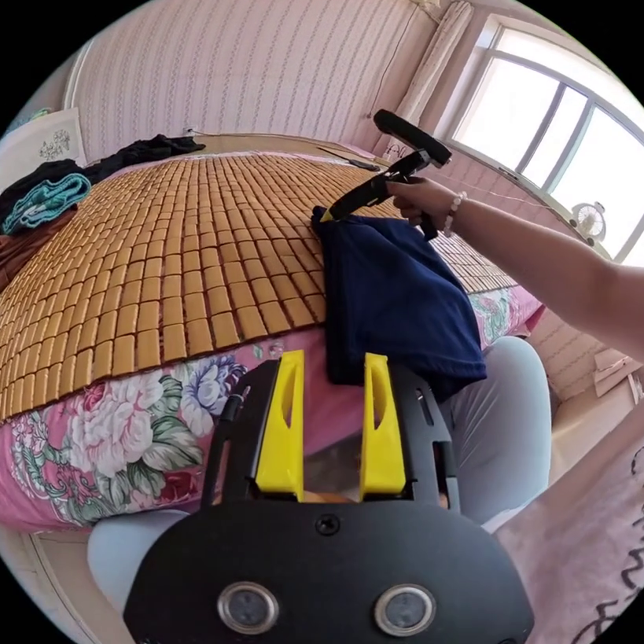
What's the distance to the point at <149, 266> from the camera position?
From the lens, the point at <149, 266> is about 23.2 centimetres away.
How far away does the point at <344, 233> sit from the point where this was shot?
The point at <344, 233> is at a depth of 30.8 centimetres.
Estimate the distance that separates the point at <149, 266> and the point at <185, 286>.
Measured point to point, the point at <149, 266> and the point at <185, 286> are 7.1 centimetres apart.
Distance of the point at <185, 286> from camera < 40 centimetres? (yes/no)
yes
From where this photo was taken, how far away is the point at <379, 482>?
The image puts the point at <379, 482> at a depth of 5.4 centimetres.
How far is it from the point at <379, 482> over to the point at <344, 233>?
A straight line from the point at <379, 482> to the point at <344, 233> would be 31.0 centimetres long.
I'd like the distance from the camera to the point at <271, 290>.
The point at <271, 290> appears at a camera distance of 25.5 centimetres.
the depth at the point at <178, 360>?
Relative to the camera, the point at <178, 360> sits at a depth of 17.7 centimetres.
